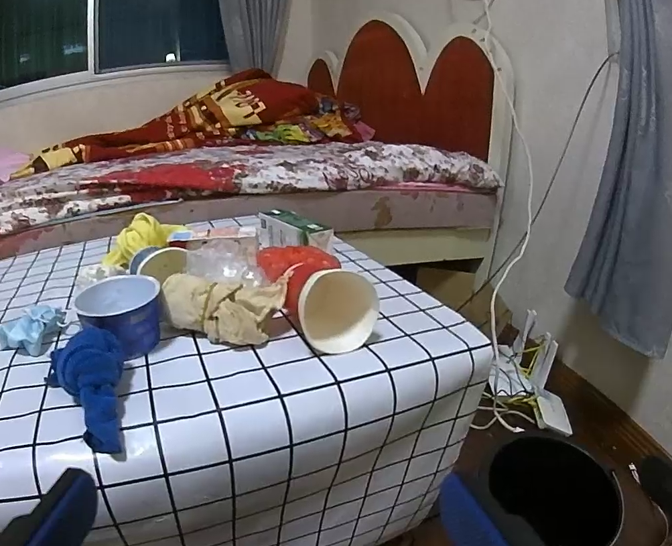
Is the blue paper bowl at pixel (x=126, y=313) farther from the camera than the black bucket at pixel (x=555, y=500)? no
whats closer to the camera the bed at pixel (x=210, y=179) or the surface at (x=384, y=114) Going with the bed at pixel (x=210, y=179).
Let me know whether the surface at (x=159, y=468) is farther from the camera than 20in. no
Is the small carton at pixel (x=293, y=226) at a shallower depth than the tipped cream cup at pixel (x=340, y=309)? no
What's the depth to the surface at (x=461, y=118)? About 1.242m.
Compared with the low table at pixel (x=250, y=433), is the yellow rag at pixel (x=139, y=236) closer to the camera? no
